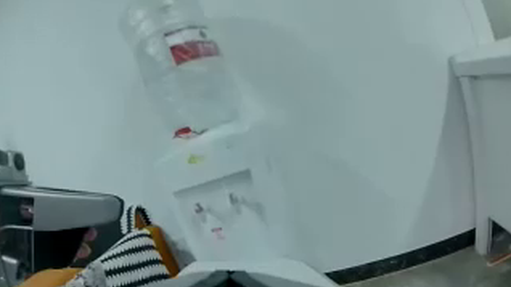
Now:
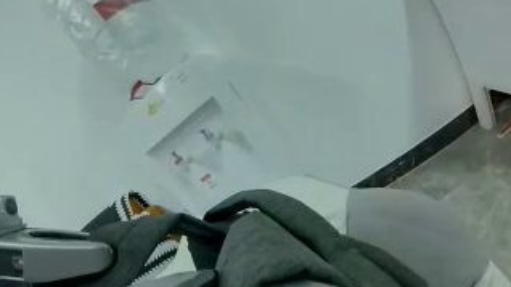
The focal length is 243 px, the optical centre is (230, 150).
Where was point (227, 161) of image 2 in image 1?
[240, 222]
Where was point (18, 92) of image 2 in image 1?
[66, 77]
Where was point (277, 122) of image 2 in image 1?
[293, 194]
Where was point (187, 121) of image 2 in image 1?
[219, 179]
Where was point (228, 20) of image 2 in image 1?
[282, 91]
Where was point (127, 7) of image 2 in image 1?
[199, 58]
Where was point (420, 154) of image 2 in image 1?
[412, 259]
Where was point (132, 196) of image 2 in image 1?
[138, 210]
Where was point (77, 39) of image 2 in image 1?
[144, 67]
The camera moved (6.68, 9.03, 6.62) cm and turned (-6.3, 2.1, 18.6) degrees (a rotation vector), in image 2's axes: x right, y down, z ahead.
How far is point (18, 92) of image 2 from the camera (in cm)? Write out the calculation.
Match in image 1: (66, 77)
Lens distortion: too large to triangulate
Depth ≈ 96.1 cm
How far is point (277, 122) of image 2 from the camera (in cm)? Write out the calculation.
Match in image 1: (293, 194)
Lens distortion: small
Corrected for the turn = (293, 194) rotated by (6.3, -2.1, -18.6) degrees = (289, 147)
Parallax in y = 147 - 122 = 25 px
Pixels from centre = 147 - 150 = -3 px
Depth = (focal length · move down - pixels from centre · move ahead) / parallax = (243 · 9.03 - (-3) · 6.62) / 25 = (2194.29 - (-19.86)) / 25 = 2214.15 / 25 = 88.6 cm
